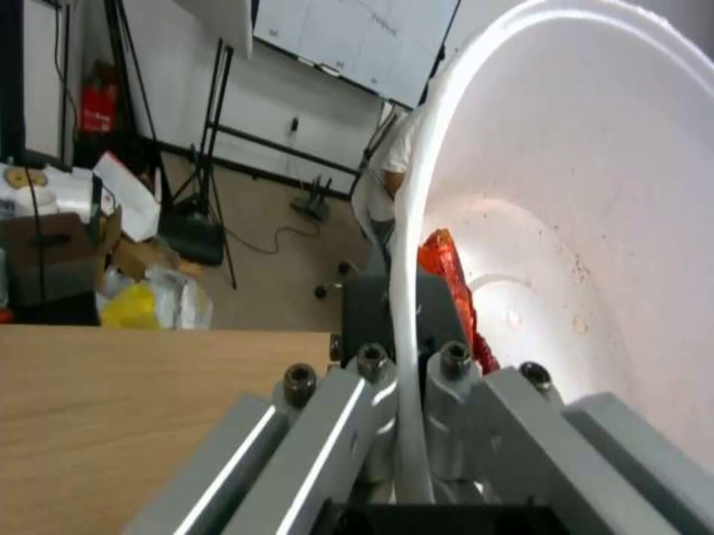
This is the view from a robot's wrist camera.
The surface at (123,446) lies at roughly 0.46 m from the camera.
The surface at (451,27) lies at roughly 2.87 m from the camera.
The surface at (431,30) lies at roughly 2.83 m from the camera.
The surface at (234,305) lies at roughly 1.98 m from the camera.
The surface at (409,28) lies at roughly 2.77 m from the camera.
